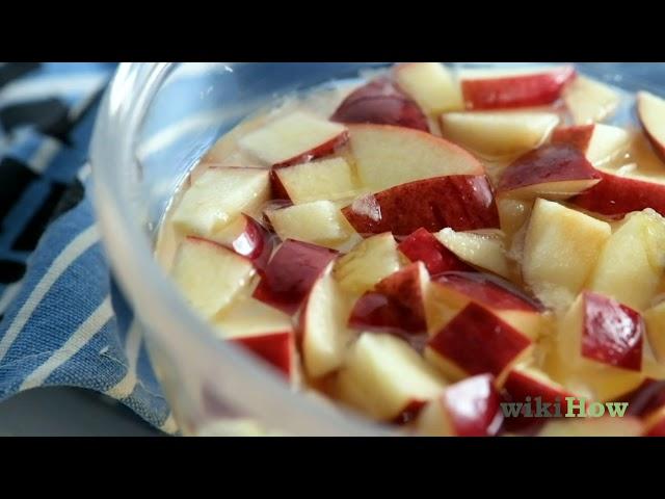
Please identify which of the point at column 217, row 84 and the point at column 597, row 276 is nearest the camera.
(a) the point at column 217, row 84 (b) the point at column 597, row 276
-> (b)
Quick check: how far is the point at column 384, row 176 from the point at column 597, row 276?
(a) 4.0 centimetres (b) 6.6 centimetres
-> (b)
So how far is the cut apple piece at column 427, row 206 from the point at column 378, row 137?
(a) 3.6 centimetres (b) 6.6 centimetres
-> (a)
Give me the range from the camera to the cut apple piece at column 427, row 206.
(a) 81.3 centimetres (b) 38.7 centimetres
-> (b)
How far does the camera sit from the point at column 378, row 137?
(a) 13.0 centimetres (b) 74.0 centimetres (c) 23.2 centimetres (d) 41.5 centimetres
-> (d)
